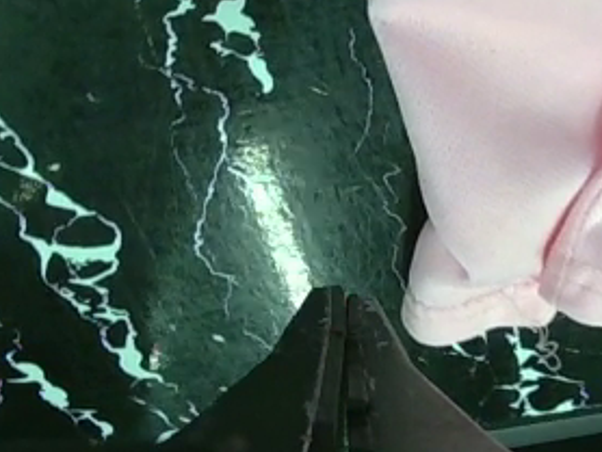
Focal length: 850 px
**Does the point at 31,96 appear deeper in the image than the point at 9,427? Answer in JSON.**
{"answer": false}

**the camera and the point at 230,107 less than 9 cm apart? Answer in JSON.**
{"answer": false}

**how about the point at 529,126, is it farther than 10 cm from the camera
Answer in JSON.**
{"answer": true}

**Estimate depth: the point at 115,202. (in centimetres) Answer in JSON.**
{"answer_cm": 22.5}

